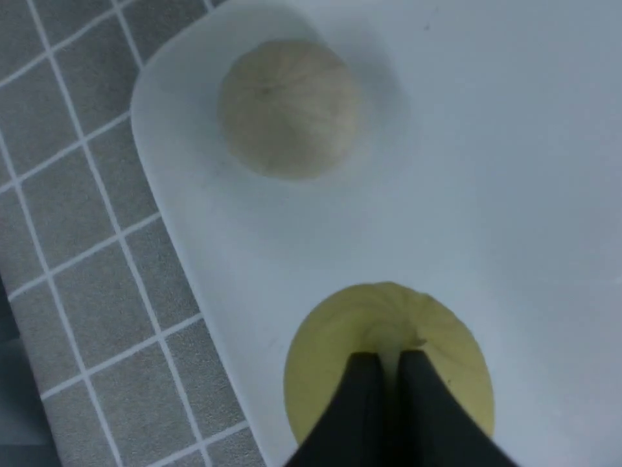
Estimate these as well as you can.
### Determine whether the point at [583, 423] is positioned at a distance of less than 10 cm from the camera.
No

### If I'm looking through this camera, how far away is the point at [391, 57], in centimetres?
23.3

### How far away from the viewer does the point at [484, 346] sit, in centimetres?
21.2

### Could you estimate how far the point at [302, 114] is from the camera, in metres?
0.206

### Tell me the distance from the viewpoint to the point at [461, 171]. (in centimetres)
22.3

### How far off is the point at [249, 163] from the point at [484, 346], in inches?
4.3

